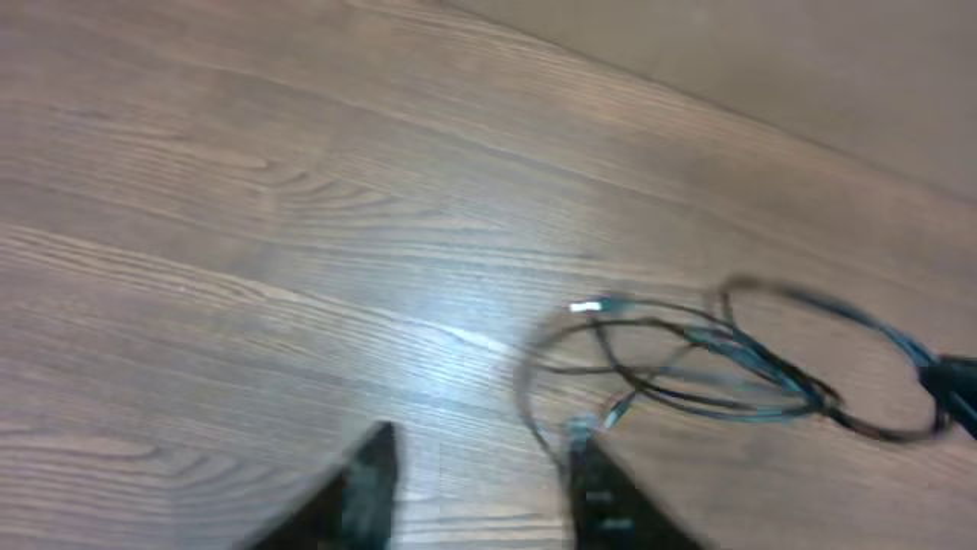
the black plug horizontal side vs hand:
Right
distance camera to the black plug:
10.2 inches
